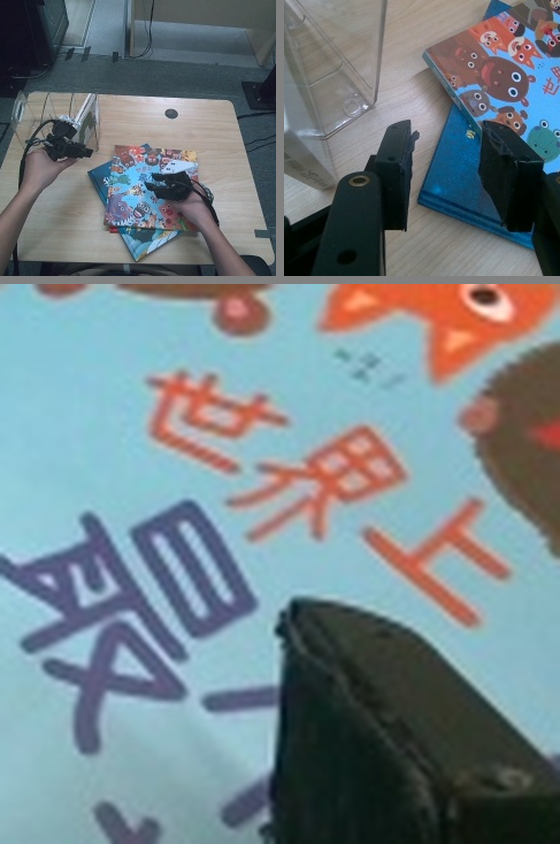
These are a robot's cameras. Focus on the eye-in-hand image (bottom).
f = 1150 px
camera depth of the printed cover @ (372, 333) - 0.162 m
camera depth of the spot at pixel (309, 672) - 0.090 m
camera depth of the spot at pixel (66, 318) - 0.159 m
camera depth of the spot at pixel (393, 677) - 0.085 m
camera depth of the spot at pixel (361, 318) - 0.163 m
camera depth of the spot at pixel (393, 392) - 0.156 m
the spot at pixel (361, 603) depth (from camera) - 0.136 m
